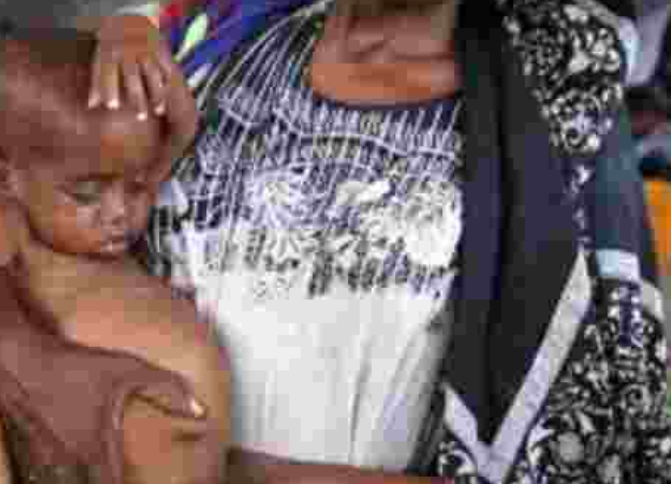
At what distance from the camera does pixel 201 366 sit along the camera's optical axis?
105 centimetres

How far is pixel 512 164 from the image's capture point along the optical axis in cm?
113

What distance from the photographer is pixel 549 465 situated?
45.4 inches

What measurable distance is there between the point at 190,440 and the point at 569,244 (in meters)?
0.46

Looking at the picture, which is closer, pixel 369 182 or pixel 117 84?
pixel 117 84

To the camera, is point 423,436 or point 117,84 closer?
point 117,84

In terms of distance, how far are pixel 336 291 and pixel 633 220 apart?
341 mm

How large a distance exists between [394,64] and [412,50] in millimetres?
26

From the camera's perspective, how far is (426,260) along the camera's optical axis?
3.80 feet

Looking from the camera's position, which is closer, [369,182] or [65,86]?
[65,86]

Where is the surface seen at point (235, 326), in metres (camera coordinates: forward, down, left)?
(1.18, 0.10, 0.12)

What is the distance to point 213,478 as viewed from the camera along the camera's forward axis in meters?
1.00

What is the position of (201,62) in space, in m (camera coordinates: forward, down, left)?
(1.25, -0.22, 0.17)

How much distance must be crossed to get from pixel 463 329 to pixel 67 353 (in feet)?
1.40

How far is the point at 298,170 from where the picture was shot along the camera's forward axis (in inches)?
47.1

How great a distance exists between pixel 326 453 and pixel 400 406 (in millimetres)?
102

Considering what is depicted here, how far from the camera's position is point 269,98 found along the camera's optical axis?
1237 mm

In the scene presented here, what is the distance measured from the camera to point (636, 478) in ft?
4.02

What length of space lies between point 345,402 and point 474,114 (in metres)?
0.36

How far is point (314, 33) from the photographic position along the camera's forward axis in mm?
1292

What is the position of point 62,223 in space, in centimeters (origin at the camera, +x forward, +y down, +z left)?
(103, -2, 28)
